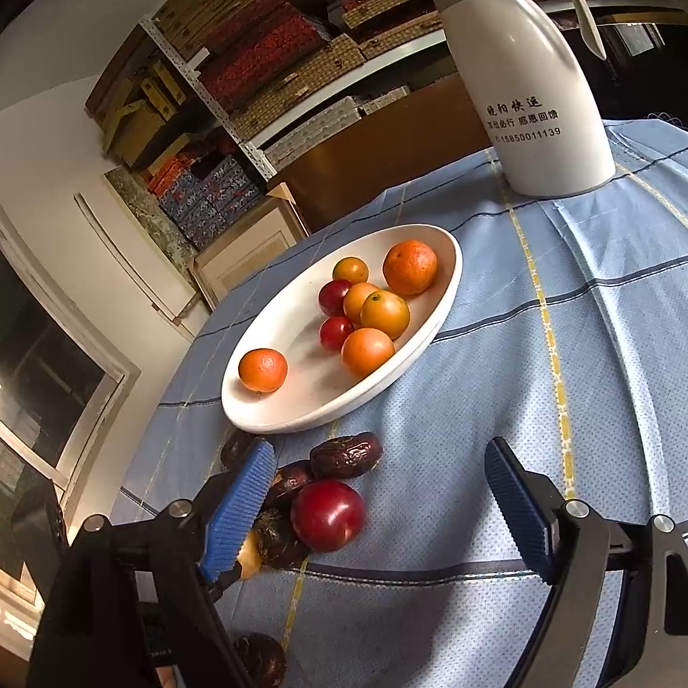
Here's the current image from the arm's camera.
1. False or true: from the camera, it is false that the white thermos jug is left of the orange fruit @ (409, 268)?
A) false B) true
B
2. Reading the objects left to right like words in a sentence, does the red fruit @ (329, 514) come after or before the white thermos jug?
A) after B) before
B
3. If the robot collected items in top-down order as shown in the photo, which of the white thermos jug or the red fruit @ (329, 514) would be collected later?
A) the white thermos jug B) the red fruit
B
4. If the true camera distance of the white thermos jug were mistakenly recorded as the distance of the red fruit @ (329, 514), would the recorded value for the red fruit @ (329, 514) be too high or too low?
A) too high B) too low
A
